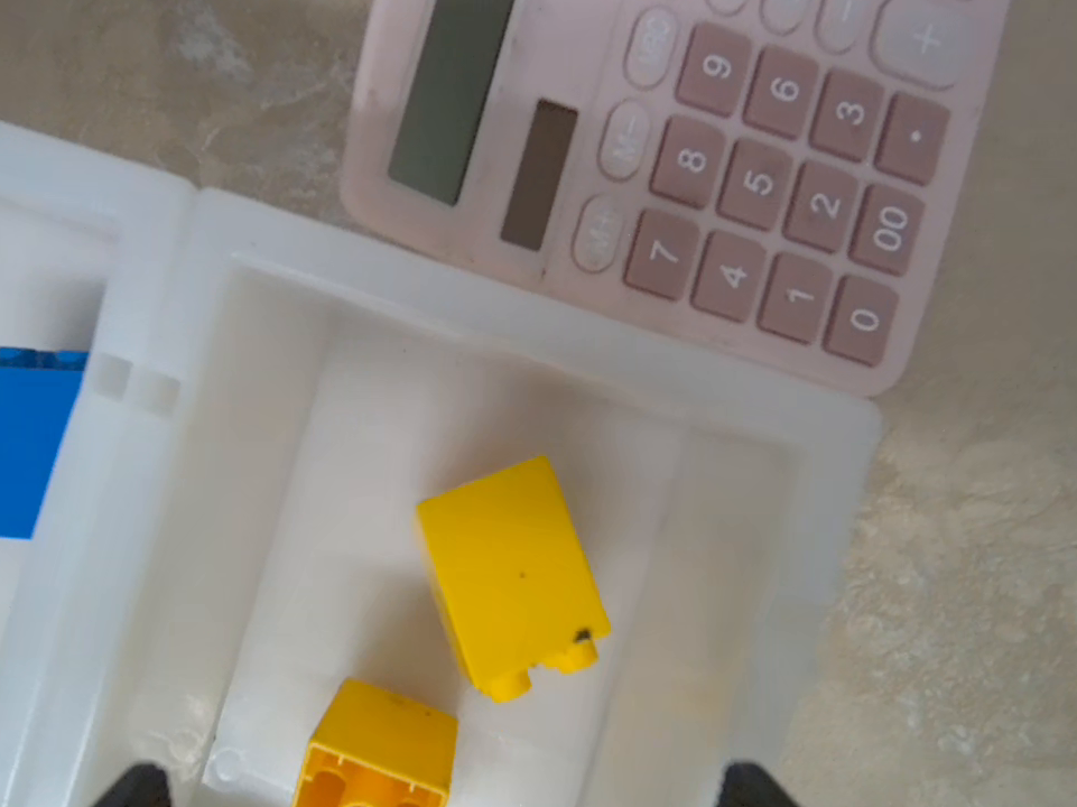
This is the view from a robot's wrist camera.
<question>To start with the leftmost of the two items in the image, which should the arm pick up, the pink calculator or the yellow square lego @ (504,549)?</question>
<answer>the yellow square lego</answer>
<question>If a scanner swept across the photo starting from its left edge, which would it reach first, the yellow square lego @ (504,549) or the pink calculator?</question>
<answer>the yellow square lego</answer>
